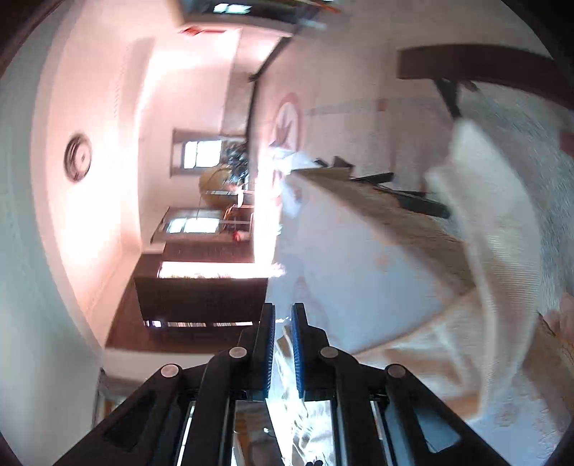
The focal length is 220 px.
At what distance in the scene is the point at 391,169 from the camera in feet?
3.74

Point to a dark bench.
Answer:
(484,68)

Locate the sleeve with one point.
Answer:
(495, 251)

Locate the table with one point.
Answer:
[359, 258]

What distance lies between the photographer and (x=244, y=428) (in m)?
2.24

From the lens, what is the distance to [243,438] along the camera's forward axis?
6.907 feet

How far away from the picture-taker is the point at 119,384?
2260mm

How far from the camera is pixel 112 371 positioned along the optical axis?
2395mm
